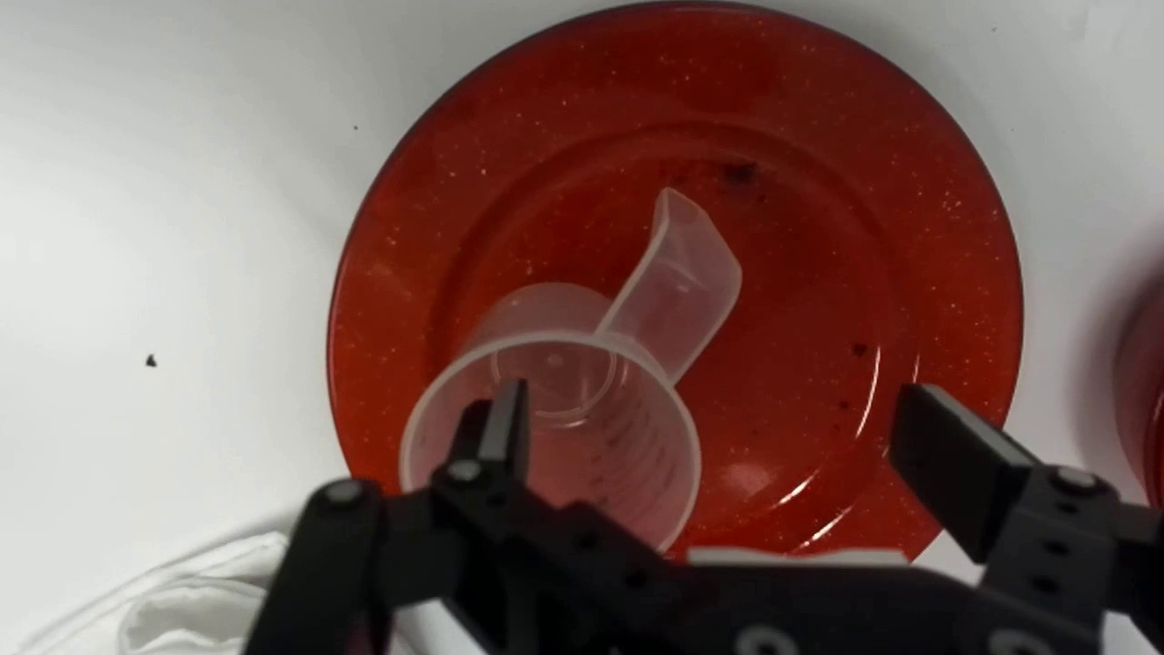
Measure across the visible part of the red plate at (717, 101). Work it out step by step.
True size ≈ 23.8 cm
Edge pixels: (363, 207), (1020, 338)
Apparent size = √((1020 - 363)² + (338 - 207)²) = 670 px
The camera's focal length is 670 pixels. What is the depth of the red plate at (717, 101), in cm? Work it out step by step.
Depth = focal length · true size / apparent size = 670 · 23.8 / 670 = 23.8 cm
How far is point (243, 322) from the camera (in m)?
0.266
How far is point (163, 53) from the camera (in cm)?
23.6
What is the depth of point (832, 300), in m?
0.257
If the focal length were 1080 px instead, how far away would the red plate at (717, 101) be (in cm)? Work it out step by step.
Depth = focal length · true size / apparent size = 1080 · 23.8 / 670 = 38.4 cm
